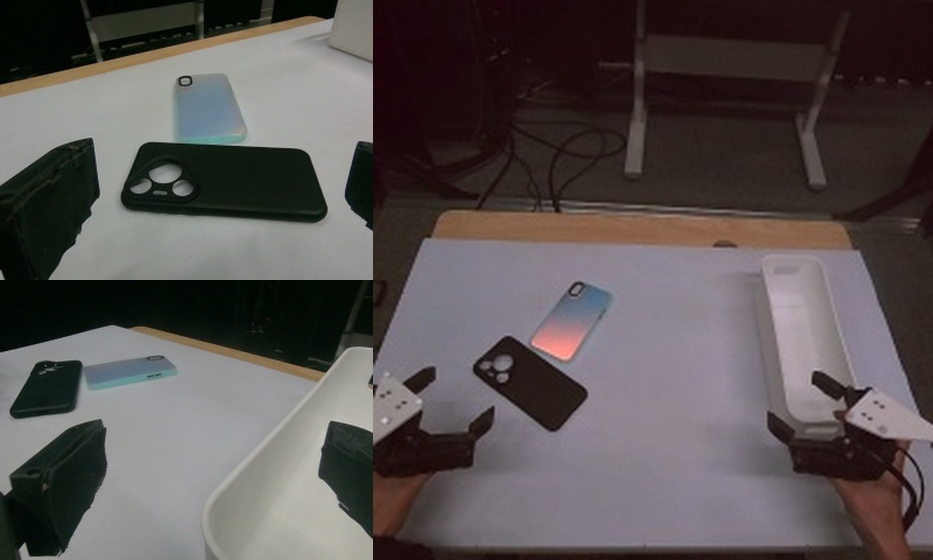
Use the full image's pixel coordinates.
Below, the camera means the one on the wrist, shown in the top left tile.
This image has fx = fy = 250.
The distance of pixel column 321, row 115 from the pastel blue-pink phone case seen at column 207, row 108 is about 13.5 cm.
The picture puts the black phone case seen at column 225, row 180 at a depth of 21.3 cm.
Measured from the camera, the farther of the pastel blue-pink phone case seen at column 207, row 108 and pixel column 270, row 180 is the pastel blue-pink phone case seen at column 207, row 108.
By my estimate, pixel column 114, row 187 is 22.8 cm from the camera.
In this image, the depth of pixel column 350, row 103 is roughly 31.3 cm.
